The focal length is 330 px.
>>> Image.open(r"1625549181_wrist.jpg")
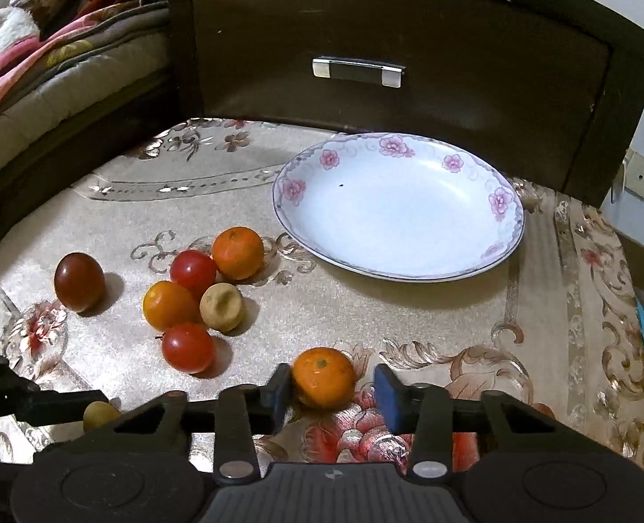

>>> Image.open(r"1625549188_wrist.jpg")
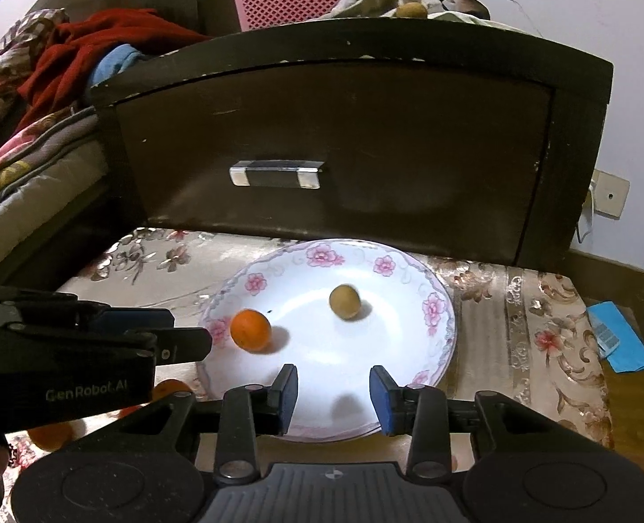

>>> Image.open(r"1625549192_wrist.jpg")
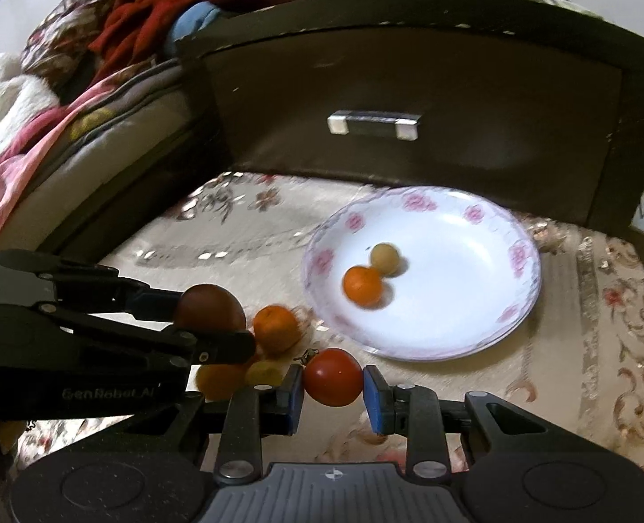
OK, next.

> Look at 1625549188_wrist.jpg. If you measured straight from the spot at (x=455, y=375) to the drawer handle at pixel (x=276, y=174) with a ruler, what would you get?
0.221 meters.
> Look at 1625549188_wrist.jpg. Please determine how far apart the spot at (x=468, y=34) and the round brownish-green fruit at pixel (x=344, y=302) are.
0.220 meters.
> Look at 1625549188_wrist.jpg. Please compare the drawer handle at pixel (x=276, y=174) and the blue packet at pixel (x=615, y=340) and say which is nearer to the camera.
The drawer handle.
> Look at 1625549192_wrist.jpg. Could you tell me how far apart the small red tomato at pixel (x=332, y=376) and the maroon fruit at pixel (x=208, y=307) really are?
0.079 meters.
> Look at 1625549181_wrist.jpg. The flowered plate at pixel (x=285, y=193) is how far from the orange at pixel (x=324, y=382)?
0.142 meters.
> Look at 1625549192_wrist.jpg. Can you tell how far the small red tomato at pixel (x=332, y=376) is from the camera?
0.128 meters.
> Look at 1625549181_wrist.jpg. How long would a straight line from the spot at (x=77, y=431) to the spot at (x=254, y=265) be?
0.159 meters.
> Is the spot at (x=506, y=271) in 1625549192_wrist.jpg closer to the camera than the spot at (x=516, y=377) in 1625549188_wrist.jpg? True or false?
False.
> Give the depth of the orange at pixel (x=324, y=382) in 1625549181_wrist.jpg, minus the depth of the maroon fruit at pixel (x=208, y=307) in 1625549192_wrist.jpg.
-0.024 meters.
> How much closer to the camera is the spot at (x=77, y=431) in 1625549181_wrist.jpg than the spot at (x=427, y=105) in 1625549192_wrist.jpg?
0.134 meters.
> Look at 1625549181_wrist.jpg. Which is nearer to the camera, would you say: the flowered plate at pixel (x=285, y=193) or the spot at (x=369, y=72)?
The flowered plate at pixel (x=285, y=193).
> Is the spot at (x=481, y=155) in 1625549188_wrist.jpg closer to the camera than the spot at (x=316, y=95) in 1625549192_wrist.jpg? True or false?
True.
